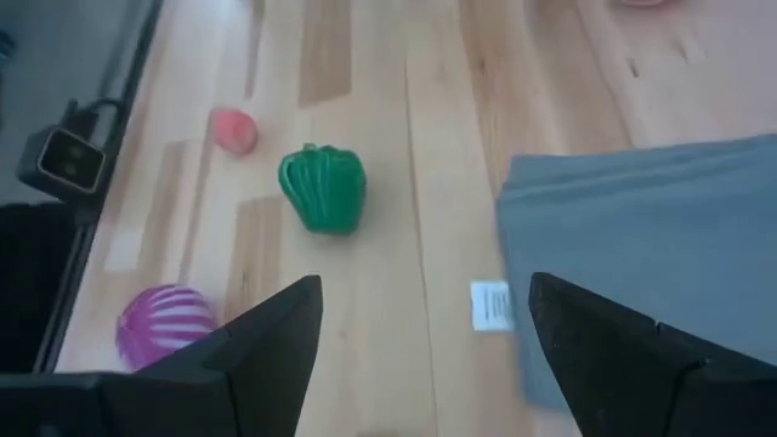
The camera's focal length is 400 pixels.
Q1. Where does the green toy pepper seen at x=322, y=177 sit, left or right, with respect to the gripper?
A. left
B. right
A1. A. left

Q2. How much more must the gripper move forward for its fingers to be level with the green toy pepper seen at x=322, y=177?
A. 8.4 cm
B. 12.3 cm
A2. B. 12.3 cm

